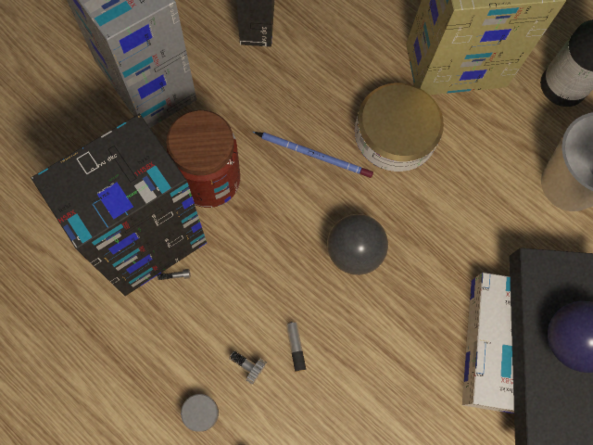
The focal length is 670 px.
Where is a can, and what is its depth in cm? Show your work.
Position in the image: (398, 127)
Endpoints: (378, 166), (417, 88)
Apparent span = sqrt((417 - 378)**2 + (166 - 88)**2) = 87 px
Actual span ~ 8.8 cm
Distance from the camera = focal length * actual span / apparent span = 670 * 8.8 / 87 = 67.8 cm
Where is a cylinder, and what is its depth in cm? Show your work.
Position in the image: (199, 413)
Endpoints: (181, 413), (218, 413)
Apparent span = 218 - 181 = 37 px
Actual span ~ 3.2 cm
Distance from the camera = focal length * actual span / apparent span = 670 * 3.2 / 37 = 57.9 cm
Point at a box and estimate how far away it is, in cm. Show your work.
Position in the image: (124, 205)
Endpoints: (71, 240), (180, 171)
Apparent span = sqrt((180 - 71)**2 + (240 - 171)**2) = 129 px
Actual span ~ 9.0 cm
Distance from the camera = focal length * actual span / apparent span = 670 * 9.0 / 129 = 46.7 cm
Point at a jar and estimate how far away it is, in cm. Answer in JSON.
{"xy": [206, 157], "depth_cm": 56.4}
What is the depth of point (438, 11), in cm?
59.6
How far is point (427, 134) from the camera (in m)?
0.647
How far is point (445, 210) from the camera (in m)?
0.661
